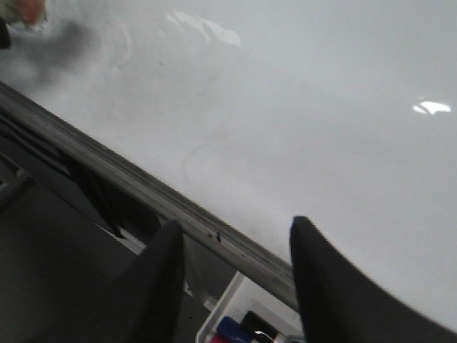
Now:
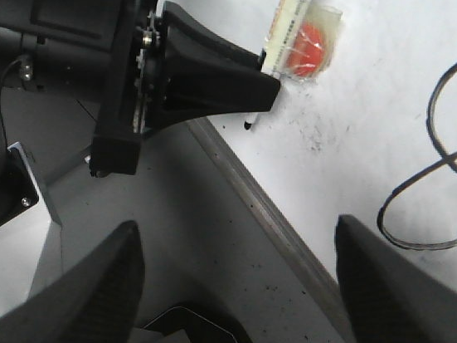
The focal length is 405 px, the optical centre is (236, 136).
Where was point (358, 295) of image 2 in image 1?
on the gripper
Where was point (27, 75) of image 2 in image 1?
moved
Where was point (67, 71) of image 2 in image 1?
moved
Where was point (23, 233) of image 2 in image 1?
out of view
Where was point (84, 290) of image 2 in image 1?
on the gripper
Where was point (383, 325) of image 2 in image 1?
on the gripper
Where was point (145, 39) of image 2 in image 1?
out of view
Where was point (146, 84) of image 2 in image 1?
out of view
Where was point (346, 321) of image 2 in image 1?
on the gripper
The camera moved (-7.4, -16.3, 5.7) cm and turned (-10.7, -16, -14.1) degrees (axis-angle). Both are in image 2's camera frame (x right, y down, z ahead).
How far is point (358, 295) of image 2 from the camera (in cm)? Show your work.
In image 1: it moves with the camera, so can't triangulate
Depth by eye ≈ 9.2 cm
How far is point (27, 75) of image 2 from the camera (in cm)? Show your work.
In image 1: it moved, so can't triangulate
Depth by eye ≈ 19.4 cm
